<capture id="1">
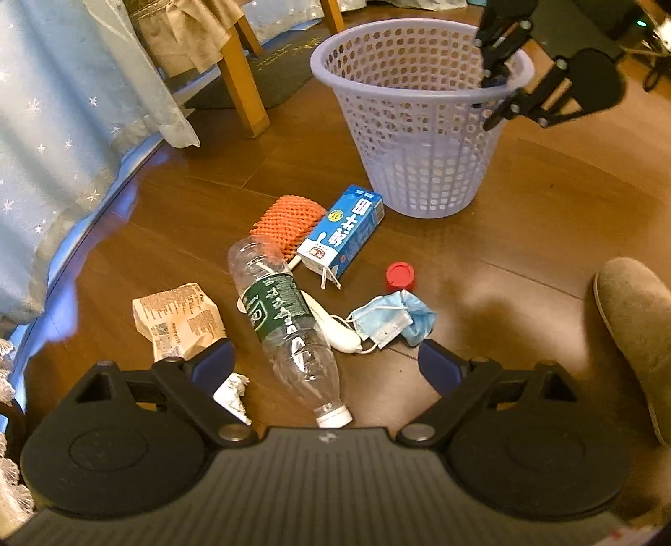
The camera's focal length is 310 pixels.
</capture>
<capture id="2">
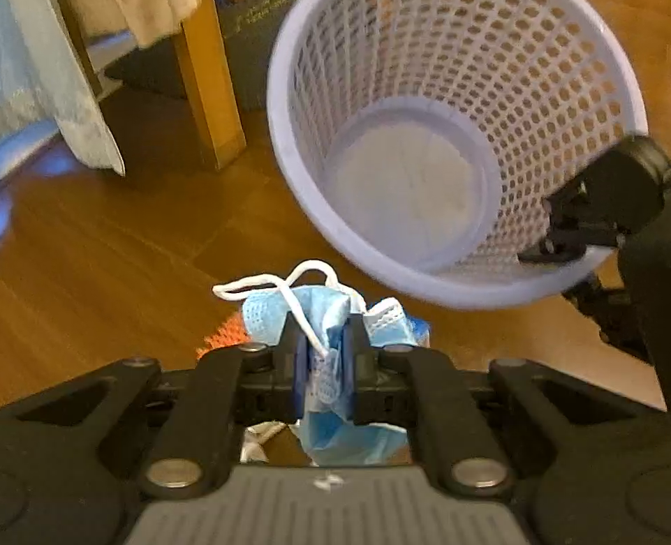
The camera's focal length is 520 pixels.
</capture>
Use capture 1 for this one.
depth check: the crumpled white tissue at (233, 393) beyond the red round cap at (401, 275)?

no

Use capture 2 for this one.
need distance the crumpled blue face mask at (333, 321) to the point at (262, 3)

About 96.3 centimeters, straight-line.

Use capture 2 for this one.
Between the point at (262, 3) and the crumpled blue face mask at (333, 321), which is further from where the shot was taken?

It would be the point at (262, 3).

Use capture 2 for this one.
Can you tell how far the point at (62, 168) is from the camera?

I'd estimate 64.8 centimeters.

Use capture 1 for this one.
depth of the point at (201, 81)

About 80.6 centimeters from the camera.

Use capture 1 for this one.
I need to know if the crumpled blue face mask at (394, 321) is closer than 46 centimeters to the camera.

yes

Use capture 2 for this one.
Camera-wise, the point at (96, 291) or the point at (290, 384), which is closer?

Closer: the point at (290, 384)

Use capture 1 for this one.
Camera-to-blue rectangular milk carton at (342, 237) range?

The blue rectangular milk carton at (342, 237) sits about 36.1 centimeters away.

